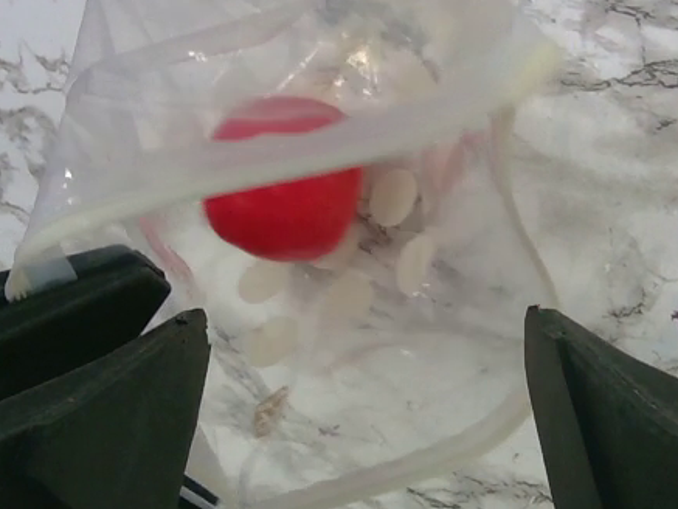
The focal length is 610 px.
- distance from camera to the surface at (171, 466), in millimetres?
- Roughly 127 mm from the viewpoint.
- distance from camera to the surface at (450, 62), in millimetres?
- Roughly 290 mm from the viewpoint.
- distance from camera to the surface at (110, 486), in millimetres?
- Roughly 101 mm from the viewpoint.
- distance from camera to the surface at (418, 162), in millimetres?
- Roughly 302 mm from the viewpoint.
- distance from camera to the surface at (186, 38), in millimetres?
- Roughly 363 mm from the viewpoint.
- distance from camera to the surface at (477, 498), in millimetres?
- Roughly 314 mm from the viewpoint.
